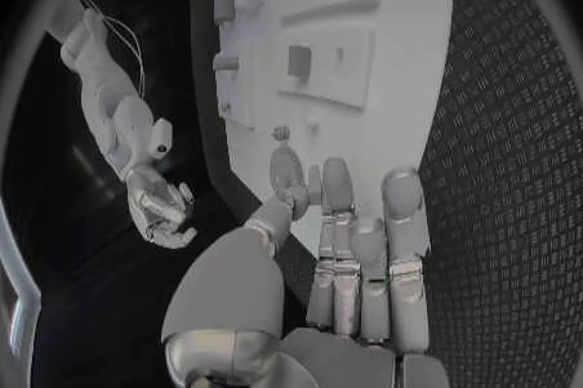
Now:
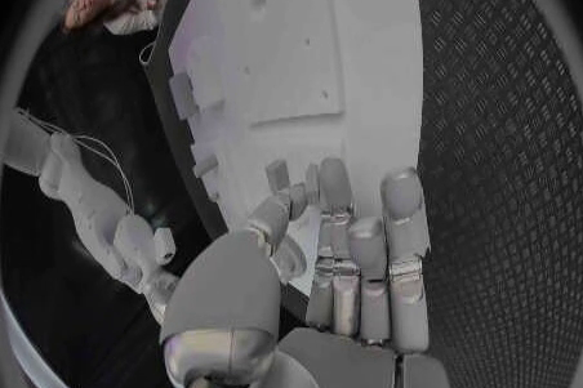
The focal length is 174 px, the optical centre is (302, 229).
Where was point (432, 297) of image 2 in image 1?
[442, 243]
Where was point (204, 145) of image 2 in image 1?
[230, 47]
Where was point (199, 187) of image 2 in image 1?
[211, 107]
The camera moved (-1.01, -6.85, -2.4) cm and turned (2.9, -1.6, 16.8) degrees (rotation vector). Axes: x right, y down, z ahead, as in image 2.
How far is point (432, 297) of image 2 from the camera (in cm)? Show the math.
Same point in image 1: (442, 243)
Lens distortion: too large to triangulate
Estimated depth ≈ 13.0 cm
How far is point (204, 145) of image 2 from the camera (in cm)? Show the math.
Same point in image 1: (230, 47)
Lens distortion: too large to triangulate
Estimated depth ≈ 24.5 cm
